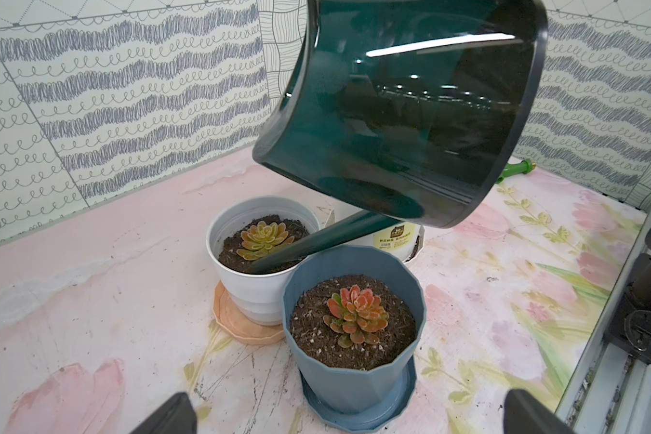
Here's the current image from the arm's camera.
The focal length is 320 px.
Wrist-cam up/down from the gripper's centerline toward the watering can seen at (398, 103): Up.
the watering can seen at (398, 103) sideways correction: Right by 2.9 cm.
